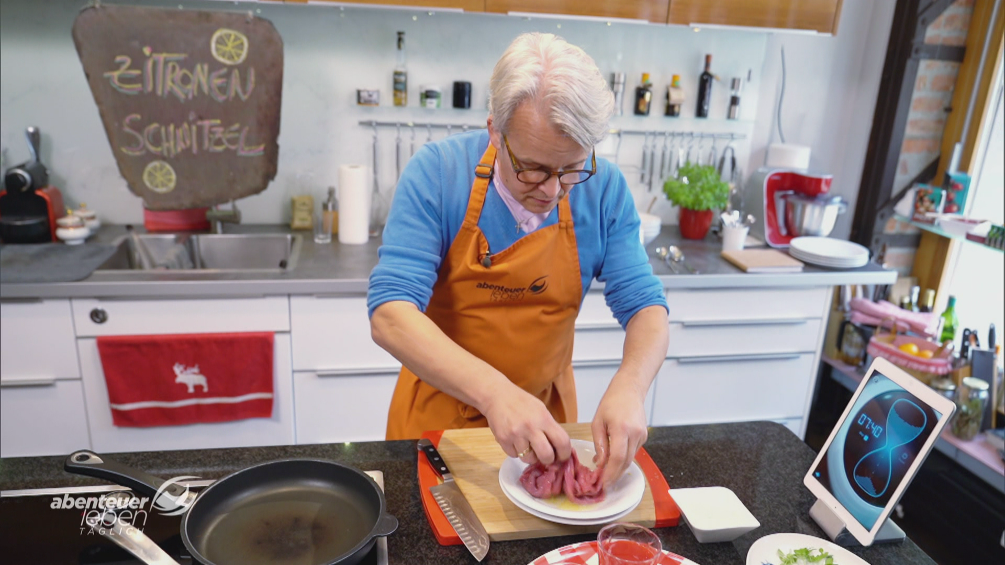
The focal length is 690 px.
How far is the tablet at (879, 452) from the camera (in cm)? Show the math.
Edge pixels: (924, 384), (833, 541)
Actual span across the view ≈ 26.6 cm
Apparent span = √((924 − 833)² + (541 − 384)²) = 181 px
Distance = focal length × actual span ÷ apparent span = 690 × 26.6 ÷ 181 = 101.4 cm
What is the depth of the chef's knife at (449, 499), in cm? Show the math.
Edge pixels: (417, 443), (485, 556)
Actual span across the view ≈ 19.5 cm
Apparent span = √((485 − 417)² + (556 − 443)²) = 132 px
Distance = focal length × actual span ÷ apparent span = 690 × 19.5 ÷ 132 = 101.9 cm
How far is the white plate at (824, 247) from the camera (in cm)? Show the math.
Edge pixels: (790, 243), (868, 251)
Actual span across the view ≈ 30.4 cm
Apparent span = √((868 − 790)² + (251 − 243)²) = 78 px
Distance = focal length × actual span ÷ apparent span = 690 × 30.4 ÷ 78 = 268.9 cm
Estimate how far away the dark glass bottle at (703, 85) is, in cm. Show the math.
Edge pixels: (710, 54), (700, 118)
Actual span across the view ≈ 27.0 cm
Apparent span = √((710 − 700)² + (118 − 54)²) = 65 px
Distance = focal length × actual span ÷ apparent span = 690 × 27.0 ÷ 65 = 286.6 cm
